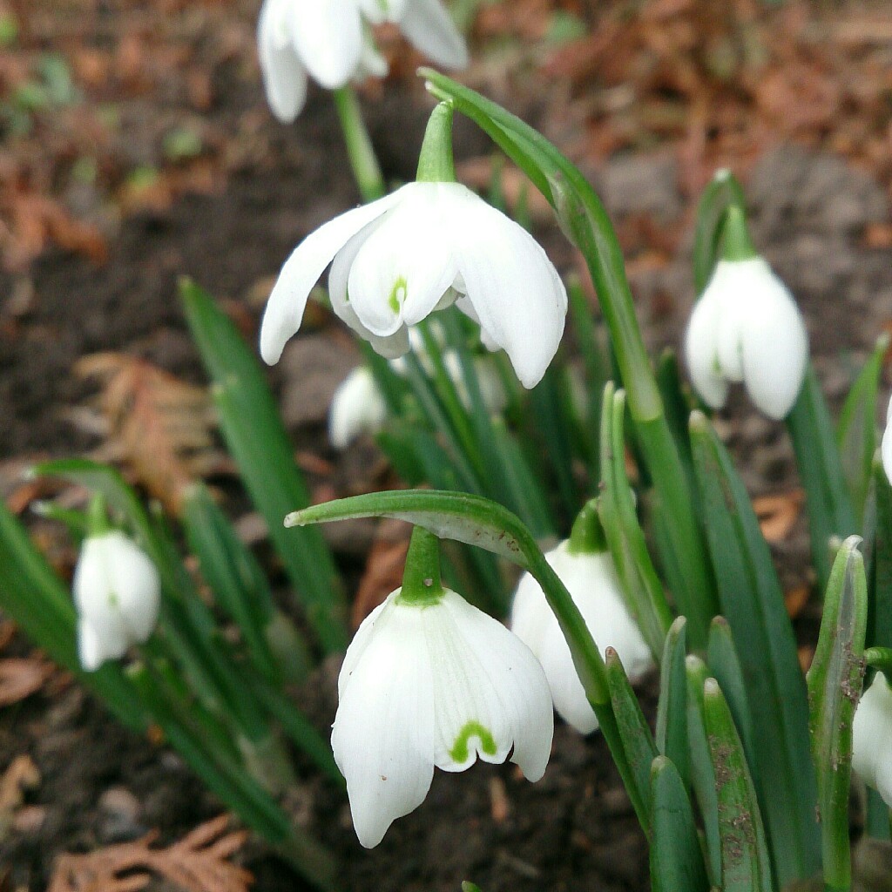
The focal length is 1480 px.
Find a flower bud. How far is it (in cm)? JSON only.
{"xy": [112, 598], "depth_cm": 18.3}
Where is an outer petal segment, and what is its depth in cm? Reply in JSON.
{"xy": [385, 722], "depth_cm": 12.9}
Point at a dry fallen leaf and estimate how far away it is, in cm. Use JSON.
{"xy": [153, 422], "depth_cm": 27.7}
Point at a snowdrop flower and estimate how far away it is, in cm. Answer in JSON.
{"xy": [434, 702], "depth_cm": 13.0}
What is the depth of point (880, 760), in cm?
13.5
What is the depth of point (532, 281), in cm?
13.1
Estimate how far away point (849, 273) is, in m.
0.302
